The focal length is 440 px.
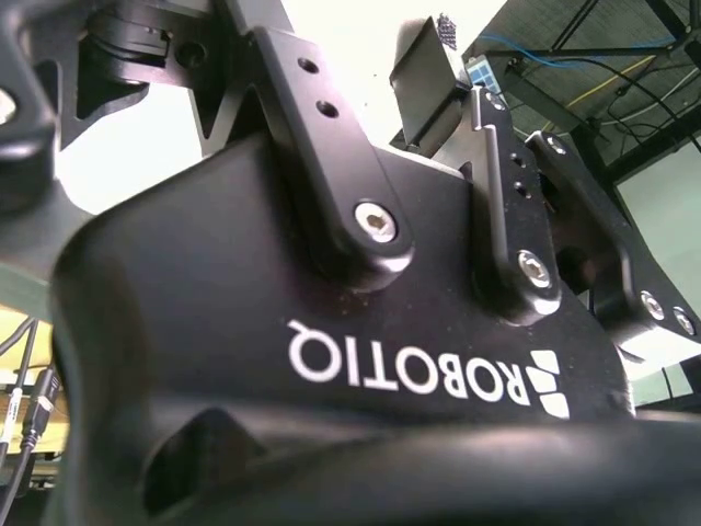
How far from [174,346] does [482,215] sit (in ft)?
0.238

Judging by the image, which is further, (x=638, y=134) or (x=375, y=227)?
(x=638, y=134)

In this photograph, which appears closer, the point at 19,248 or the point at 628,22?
the point at 19,248

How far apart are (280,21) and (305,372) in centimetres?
9.2

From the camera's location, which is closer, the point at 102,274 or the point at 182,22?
the point at 102,274

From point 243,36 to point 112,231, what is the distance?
6.1 cm

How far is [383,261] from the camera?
0.072 meters

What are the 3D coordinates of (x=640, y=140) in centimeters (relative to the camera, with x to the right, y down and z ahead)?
(107.7, -44.4, 158.0)

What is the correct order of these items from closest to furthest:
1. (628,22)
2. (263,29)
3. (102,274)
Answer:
(102,274), (263,29), (628,22)

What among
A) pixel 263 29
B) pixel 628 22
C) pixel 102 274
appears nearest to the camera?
pixel 102 274

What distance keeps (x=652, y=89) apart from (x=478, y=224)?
1751 millimetres

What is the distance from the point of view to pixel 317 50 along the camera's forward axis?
0.099 metres

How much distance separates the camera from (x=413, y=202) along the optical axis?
0.096 metres

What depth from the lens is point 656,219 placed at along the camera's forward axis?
1.565 metres

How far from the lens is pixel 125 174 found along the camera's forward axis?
41.9 cm

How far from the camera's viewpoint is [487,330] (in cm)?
8.5

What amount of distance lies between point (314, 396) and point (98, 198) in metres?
0.468

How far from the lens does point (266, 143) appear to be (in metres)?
0.087

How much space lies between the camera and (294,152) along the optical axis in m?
0.081

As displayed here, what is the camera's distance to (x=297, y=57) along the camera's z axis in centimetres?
9.4

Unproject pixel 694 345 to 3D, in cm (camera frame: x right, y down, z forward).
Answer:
(9.0, 2.2, 11.1)

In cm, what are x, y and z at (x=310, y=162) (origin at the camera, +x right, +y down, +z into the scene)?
(-0.7, -1.8, 7.8)

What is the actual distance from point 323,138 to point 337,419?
0.051 metres
